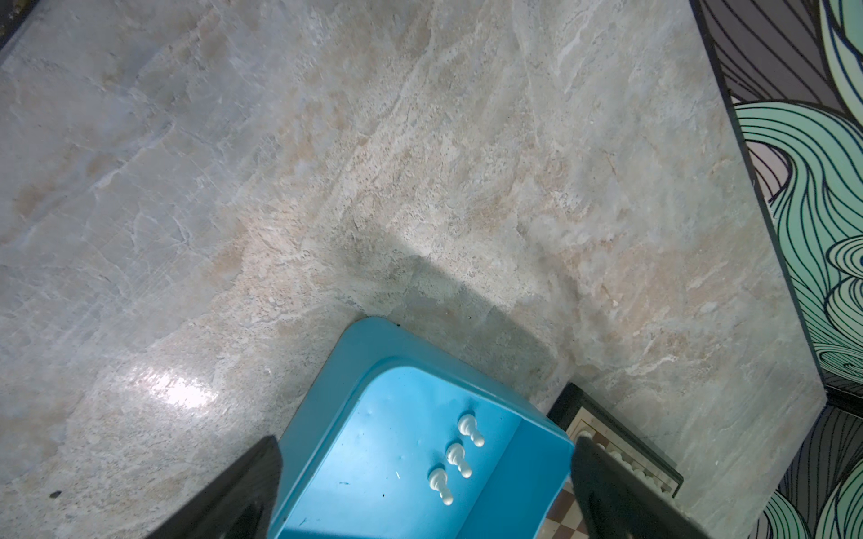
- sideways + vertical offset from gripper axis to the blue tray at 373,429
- 3.5 centimeters to the left, then 10.0 centimeters down.
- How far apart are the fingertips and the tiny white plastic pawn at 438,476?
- 17.9 centimeters.
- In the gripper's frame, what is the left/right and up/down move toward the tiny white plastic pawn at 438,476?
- 1.3 centimeters to the right, then 15.4 centimeters down.
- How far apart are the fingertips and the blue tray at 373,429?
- 13.8 centimeters.
